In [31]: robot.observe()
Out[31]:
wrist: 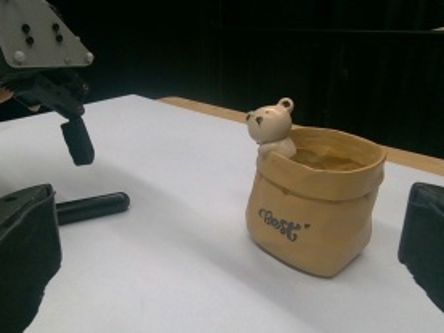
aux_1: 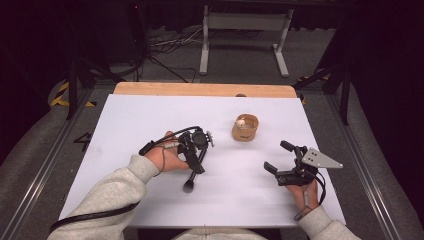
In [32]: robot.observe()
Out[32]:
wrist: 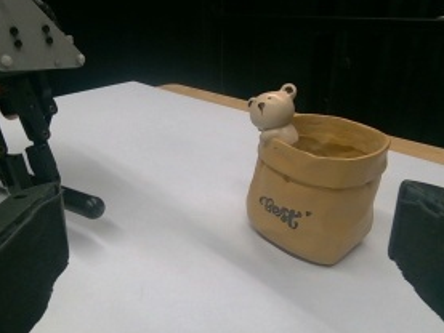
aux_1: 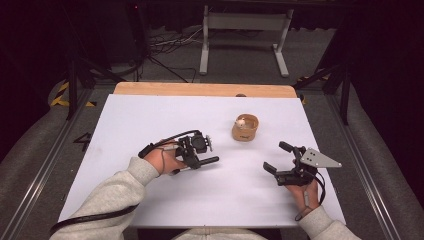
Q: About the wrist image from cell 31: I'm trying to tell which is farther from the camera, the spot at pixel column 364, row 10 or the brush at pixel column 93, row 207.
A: Looks like the spot at pixel column 364, row 10.
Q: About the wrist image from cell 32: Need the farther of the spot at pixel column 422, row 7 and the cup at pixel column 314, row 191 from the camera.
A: The spot at pixel column 422, row 7, it's more distant.
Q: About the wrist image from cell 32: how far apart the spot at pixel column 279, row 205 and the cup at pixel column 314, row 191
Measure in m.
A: I'd say 0.03 metres.
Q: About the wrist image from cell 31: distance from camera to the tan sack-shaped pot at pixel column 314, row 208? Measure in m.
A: About 0.21 metres from the camera.
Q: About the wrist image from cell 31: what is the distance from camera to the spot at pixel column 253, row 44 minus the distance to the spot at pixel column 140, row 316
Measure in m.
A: by 1.42 metres
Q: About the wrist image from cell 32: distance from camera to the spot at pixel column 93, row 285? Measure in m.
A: Its depth is about 0.21 metres.
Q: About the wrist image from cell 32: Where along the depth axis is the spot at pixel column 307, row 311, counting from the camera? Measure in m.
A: 0.20 metres.
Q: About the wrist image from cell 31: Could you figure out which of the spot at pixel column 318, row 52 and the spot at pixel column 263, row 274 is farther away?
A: That's the spot at pixel column 318, row 52.
